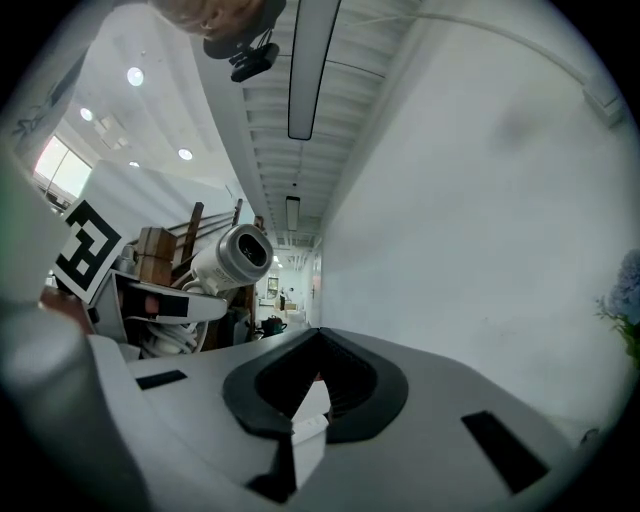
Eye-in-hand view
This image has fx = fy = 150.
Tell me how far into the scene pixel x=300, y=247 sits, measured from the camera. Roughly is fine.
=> 3.7m.
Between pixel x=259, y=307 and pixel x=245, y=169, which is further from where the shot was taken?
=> Pixel x=259, y=307.
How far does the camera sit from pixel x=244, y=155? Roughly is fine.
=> 1.3m.
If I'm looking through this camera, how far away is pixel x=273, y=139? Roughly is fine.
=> 1.4m.
